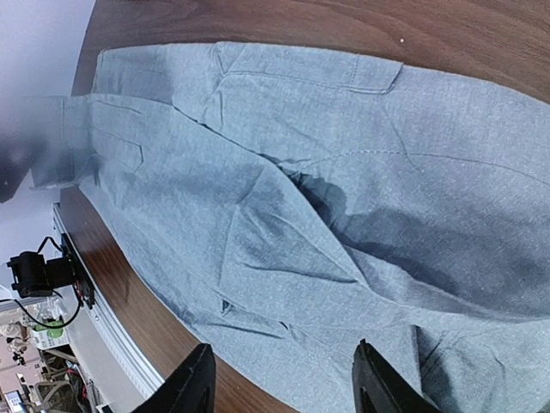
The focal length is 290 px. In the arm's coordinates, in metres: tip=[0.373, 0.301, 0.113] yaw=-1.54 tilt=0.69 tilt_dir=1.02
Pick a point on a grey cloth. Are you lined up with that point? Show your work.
Grey cloth: at (312, 201)
Where the gripper would land if lowered vertically: (343, 310)
Offset right in the image: about -0.026 m
Offset up in the image: about 0.052 m
Image right, in the arm's axes = (cos(yaw), sin(yaw)) = (cos(-1.54), sin(-1.54)) = (0.031, -1.000)
Image up, in the arm's axes = (-sin(yaw), cos(yaw)) = (1.000, 0.031)
Move = offset right * image right + offset up * image up = -0.026 * (0.031, -1.000) + 0.052 * (1.000, 0.031) = (0.051, 0.028) m
Target = tip + move = (0.373, 0.301) + (0.051, 0.028) = (0.424, 0.329) m
Length of the move = sqrt(0.051^2 + 0.028^2) = 0.058 m
Lined up (within 0.02 m)? 0.058 >= 0.02, so no
